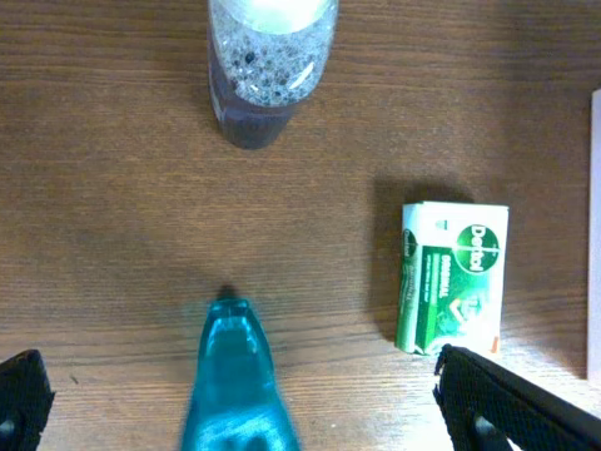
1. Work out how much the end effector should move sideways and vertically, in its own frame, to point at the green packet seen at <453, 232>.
You'd move 0.115 metres to the right and 0.030 metres down.
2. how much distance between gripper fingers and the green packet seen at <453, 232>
0.177 metres away.
